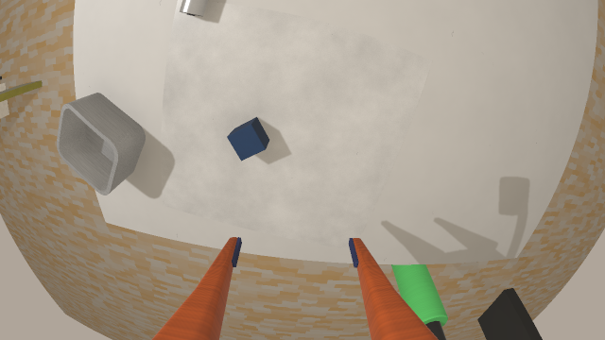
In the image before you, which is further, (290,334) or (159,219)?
(290,334)

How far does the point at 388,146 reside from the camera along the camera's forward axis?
0.275 metres

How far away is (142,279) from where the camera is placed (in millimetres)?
1849

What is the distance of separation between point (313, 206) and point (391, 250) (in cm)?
14.6

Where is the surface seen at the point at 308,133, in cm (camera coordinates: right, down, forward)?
(0.7, -4.0, 27.1)

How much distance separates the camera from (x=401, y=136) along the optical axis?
269 mm

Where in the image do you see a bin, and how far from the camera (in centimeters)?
(93, 148), 27.5 centimeters

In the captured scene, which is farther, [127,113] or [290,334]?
[290,334]

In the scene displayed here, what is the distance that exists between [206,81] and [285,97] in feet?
0.288

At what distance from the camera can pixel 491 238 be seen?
0.341 m

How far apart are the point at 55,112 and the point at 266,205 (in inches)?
77.76

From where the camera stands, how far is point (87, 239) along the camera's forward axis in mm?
1684

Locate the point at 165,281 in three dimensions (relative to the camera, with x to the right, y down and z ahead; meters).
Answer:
(-1.194, 0.979, 1.825)

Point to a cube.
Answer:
[249, 139]

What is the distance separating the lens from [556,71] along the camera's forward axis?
210 millimetres

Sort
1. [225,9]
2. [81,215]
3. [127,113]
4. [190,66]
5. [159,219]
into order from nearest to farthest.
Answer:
1. [225,9]
2. [190,66]
3. [127,113]
4. [159,219]
5. [81,215]

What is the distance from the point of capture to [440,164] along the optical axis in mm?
283

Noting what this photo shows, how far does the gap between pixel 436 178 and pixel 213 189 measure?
28.6 cm

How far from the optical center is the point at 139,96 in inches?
9.94
